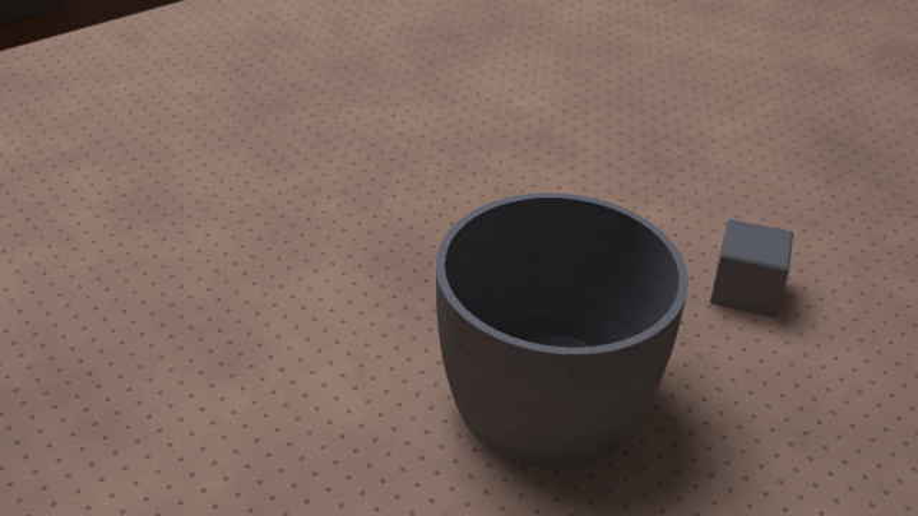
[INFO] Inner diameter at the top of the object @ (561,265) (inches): 3
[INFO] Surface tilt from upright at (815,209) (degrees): 90
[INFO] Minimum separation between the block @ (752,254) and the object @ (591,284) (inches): 2
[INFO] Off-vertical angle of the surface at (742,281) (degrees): 0
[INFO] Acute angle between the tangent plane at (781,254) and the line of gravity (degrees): 89
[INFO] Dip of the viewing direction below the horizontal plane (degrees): 39
